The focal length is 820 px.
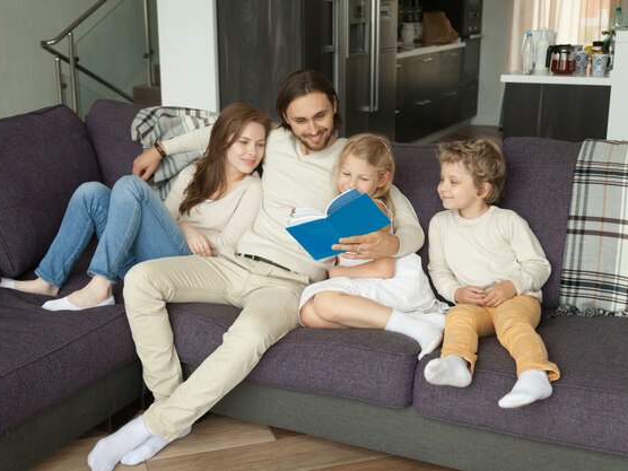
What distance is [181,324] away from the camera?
232 cm

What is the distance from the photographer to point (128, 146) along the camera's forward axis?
3.02 meters

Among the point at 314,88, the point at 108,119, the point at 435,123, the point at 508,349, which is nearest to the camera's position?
the point at 508,349

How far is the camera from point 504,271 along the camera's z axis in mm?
2333

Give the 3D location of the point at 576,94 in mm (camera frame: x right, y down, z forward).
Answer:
(1438, -773, 4518)

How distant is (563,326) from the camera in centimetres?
229

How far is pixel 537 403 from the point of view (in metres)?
1.92

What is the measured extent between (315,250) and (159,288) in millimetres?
459

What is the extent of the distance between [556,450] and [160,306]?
1.10 meters

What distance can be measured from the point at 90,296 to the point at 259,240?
1.72 ft

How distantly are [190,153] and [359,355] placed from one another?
1.12 m

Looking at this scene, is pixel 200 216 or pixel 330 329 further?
pixel 200 216

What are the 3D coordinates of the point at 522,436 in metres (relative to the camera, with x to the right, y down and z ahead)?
(0.50, 0.48, 1.96)

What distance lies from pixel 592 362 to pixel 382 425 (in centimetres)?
55

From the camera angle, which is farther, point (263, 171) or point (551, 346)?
point (263, 171)

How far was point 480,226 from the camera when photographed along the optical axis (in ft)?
7.76

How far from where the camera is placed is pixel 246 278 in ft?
8.00

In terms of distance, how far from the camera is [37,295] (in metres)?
2.54

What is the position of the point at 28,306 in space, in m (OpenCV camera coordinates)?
(-0.84, 0.21, 2.42)

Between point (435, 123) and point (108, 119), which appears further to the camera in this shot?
point (435, 123)

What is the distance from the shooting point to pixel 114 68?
19.4ft

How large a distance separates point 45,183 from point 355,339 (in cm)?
126

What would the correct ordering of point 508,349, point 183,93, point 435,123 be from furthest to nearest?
point 435,123, point 183,93, point 508,349
